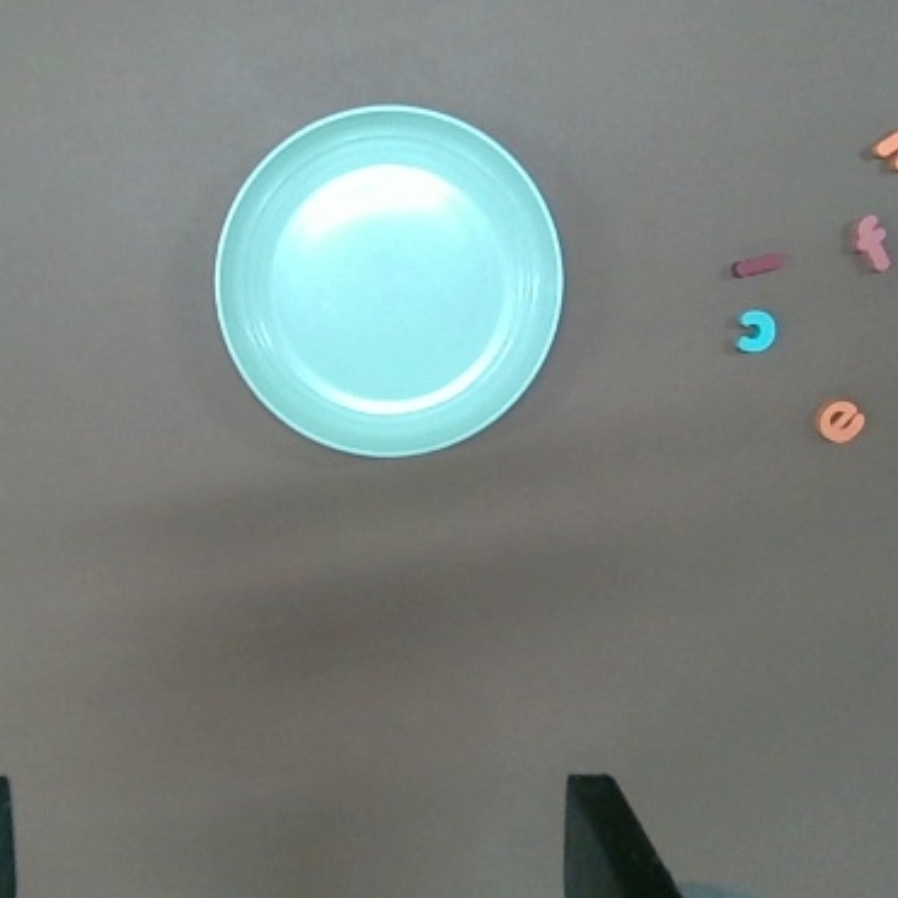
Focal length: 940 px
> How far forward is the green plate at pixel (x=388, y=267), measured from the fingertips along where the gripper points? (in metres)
0.397 metres or so.
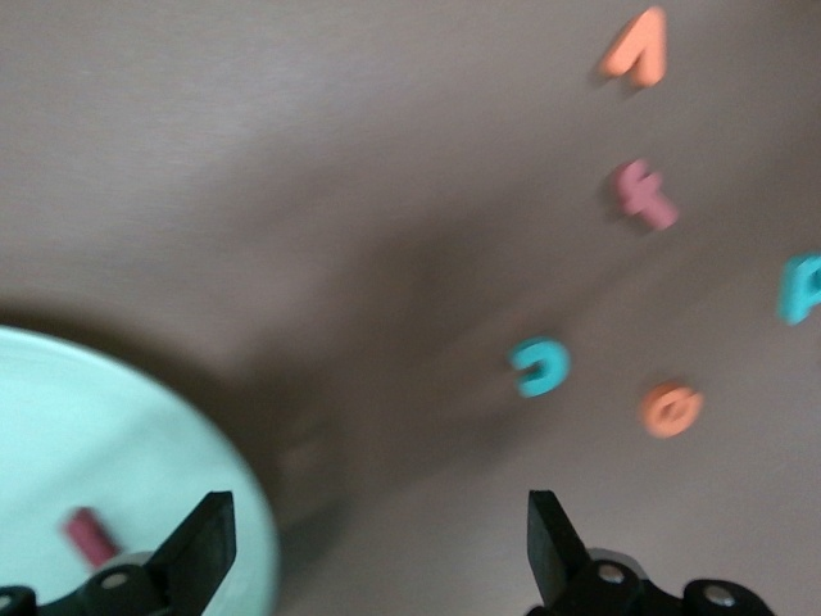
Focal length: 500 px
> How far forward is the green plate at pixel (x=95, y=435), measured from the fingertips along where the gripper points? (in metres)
0.016 metres or so.
